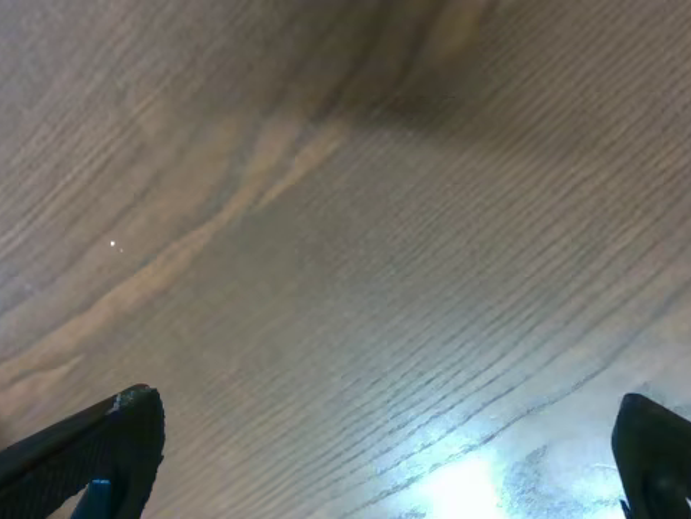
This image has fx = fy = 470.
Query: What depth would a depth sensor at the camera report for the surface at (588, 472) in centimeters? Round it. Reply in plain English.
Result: Approximately 22 cm.
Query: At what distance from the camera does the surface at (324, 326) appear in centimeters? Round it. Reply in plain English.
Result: Somewhere near 25 cm.
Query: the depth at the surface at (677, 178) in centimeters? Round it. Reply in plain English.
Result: It's 20 cm away.
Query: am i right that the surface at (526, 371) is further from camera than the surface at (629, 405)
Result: Yes
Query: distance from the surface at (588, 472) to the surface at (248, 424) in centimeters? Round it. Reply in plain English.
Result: It comes to 18 cm.
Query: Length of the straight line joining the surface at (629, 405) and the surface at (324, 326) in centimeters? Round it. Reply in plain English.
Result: My estimate is 17 cm.
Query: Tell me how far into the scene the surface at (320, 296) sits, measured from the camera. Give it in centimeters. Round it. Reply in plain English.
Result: Maybe 25 cm.
